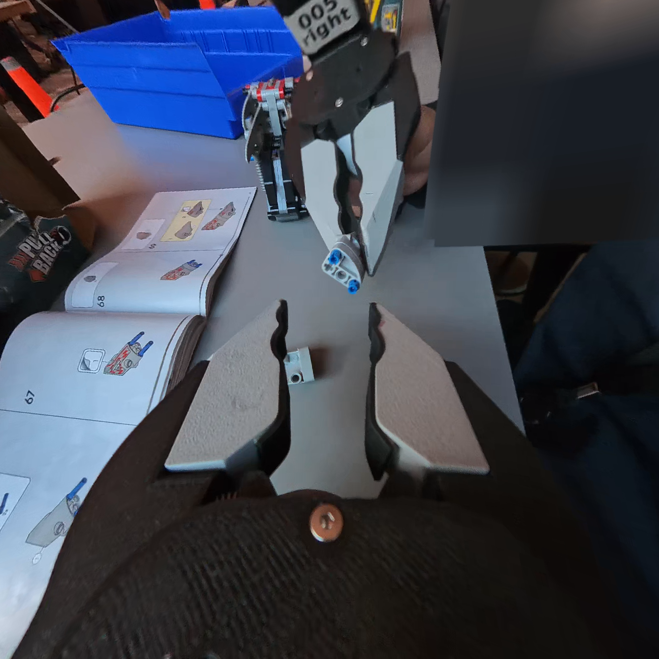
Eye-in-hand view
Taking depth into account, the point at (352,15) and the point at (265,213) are 17.0 centimeters apart.
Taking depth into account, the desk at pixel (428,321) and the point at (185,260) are 21.9 centimeters apart.
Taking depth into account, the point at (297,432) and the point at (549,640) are 14.4 centimeters apart.
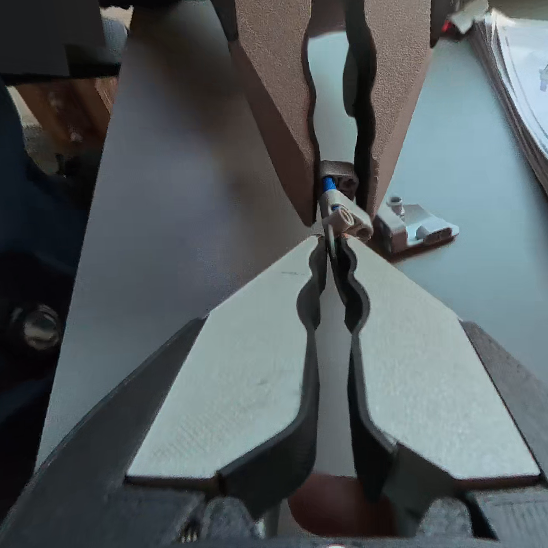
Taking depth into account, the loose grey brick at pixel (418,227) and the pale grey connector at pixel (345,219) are 7.3 centimeters apart.
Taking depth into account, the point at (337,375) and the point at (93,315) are 10.1 centimeters apart.
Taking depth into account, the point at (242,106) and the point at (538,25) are 20.4 centimeters apart.
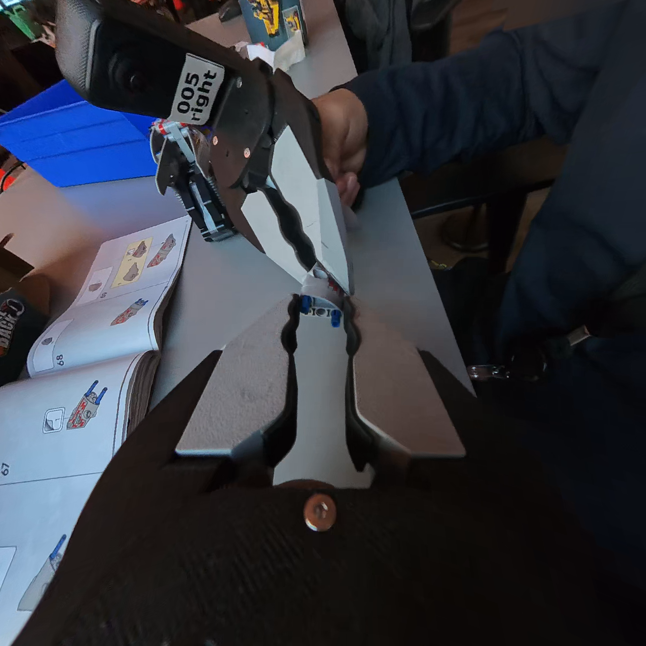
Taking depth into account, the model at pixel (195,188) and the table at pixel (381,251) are 17.7 centimeters apart.
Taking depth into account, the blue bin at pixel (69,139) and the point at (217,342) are 42.8 centimeters apart.
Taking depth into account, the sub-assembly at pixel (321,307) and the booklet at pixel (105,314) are 22.8 centimeters apart.
